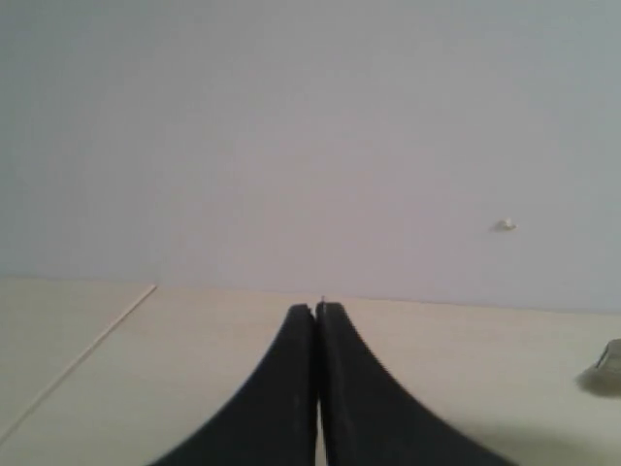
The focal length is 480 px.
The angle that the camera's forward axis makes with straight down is 72 degrees.
